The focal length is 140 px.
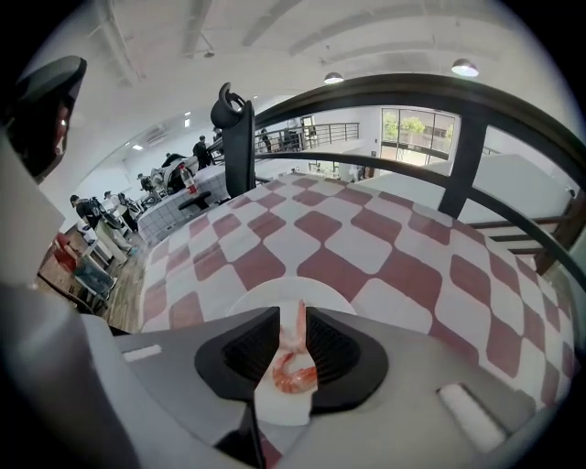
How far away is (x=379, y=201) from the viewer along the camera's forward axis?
0.274m

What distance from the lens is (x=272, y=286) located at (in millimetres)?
167

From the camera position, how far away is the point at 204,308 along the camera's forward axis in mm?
165

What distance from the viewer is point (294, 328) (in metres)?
0.134

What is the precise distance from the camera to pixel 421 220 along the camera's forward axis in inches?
8.20

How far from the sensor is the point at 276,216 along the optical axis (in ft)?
0.993

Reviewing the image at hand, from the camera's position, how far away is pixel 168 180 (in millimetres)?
759

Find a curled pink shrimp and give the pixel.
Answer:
(289, 384)

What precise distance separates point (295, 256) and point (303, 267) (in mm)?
25

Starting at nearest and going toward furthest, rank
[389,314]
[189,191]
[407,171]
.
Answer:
[389,314], [407,171], [189,191]

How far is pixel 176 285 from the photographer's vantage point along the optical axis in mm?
202

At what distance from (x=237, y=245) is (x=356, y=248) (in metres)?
0.209

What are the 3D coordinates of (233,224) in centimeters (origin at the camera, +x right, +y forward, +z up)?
(-14.1, 31.2, 3.1)

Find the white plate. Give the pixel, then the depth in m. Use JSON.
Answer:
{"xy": [276, 296], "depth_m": 0.160}

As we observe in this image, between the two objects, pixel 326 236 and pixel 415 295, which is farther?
pixel 326 236

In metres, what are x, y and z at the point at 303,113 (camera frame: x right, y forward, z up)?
(0.038, 0.397, 0.448)

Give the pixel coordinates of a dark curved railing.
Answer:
(439, 95)

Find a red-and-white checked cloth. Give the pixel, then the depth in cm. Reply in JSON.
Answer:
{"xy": [366, 247], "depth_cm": 19.5}

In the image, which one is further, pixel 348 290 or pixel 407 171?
pixel 407 171

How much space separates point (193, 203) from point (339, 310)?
3.326 ft

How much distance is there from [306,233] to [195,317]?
220 mm
